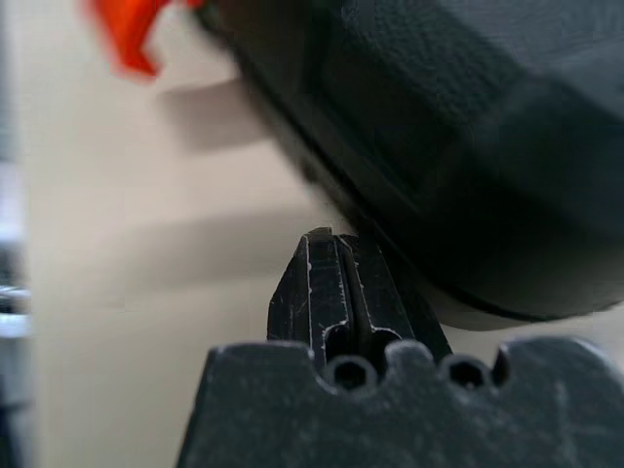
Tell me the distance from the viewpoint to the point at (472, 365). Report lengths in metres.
0.055 m
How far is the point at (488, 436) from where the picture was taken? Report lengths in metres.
0.043 m
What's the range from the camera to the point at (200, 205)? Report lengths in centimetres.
11.7 cm
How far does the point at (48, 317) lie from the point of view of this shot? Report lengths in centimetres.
10.4 cm
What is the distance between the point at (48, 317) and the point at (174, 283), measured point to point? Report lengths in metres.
0.034 m
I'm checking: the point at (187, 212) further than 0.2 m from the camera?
no
